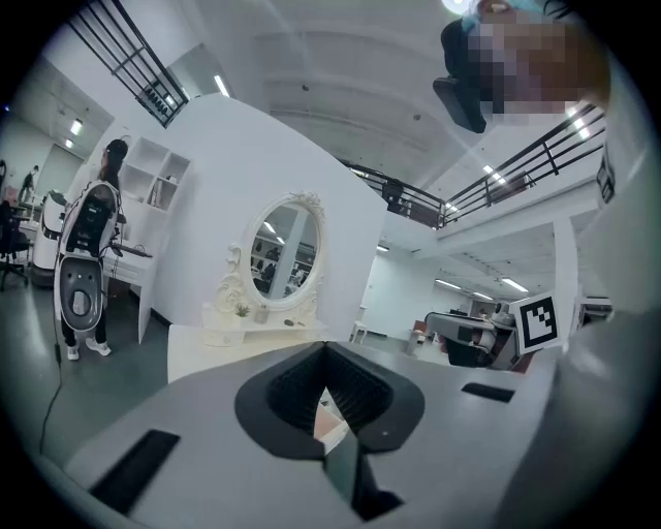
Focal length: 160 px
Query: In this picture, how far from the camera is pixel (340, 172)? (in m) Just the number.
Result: 1.4
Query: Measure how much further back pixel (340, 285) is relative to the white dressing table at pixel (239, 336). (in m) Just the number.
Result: 0.6
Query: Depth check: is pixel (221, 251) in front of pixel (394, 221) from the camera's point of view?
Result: Yes.
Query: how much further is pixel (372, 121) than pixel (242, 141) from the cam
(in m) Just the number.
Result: 2.1
